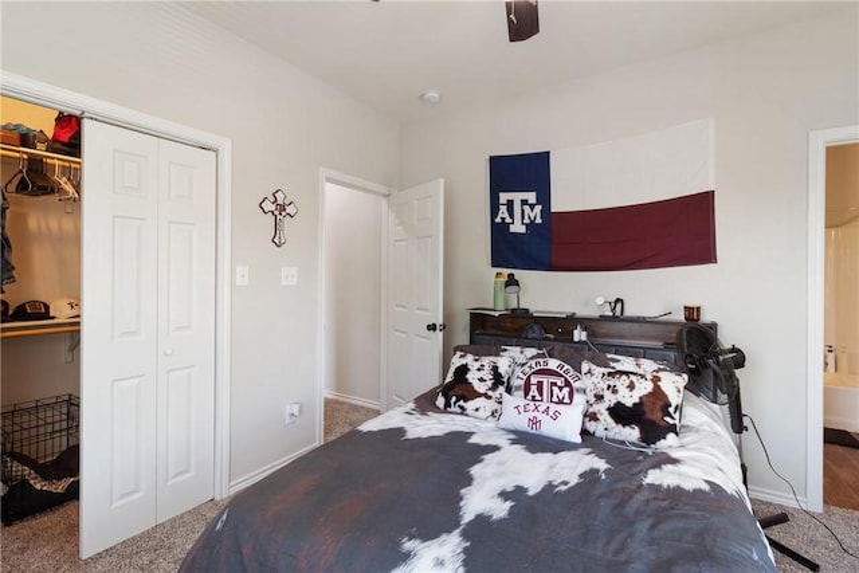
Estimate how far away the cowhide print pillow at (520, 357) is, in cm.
247.3
